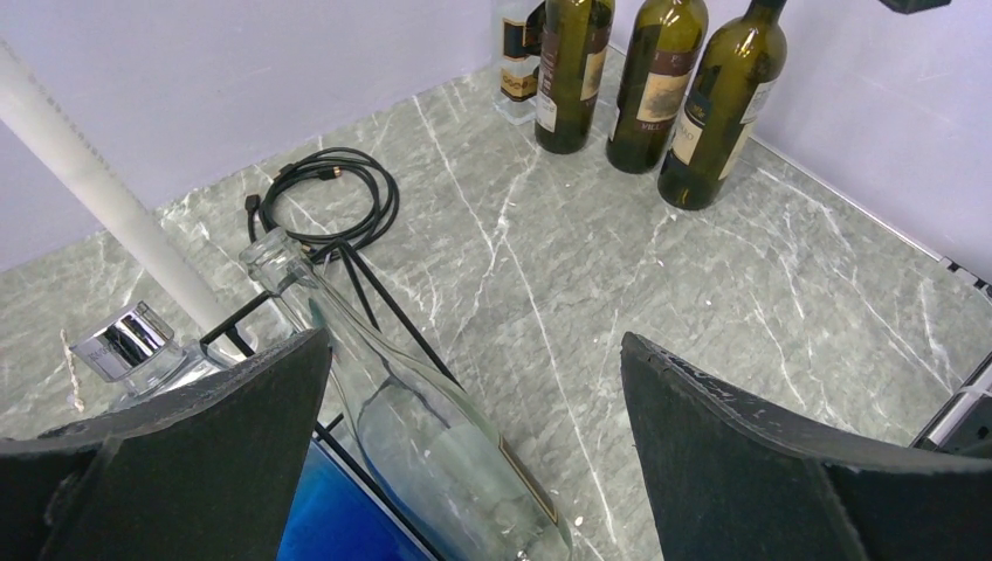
The distance from the gripper fingertips to the white pipe at x=32, y=113 is what (centimeters)? Tell me briefly.
Answer: I estimate 26.0 centimeters.
What's the remaining forward stroke to the cap at x=129, y=338 (centimeters)? Tell me briefly.
Answer: 3.8 centimeters forward.
Relative to the gripper, how far over to the left or right is the cap at x=129, y=338 (centimeters)? Tell me briefly.
Answer: 15.5 centimeters to the left, more or less.
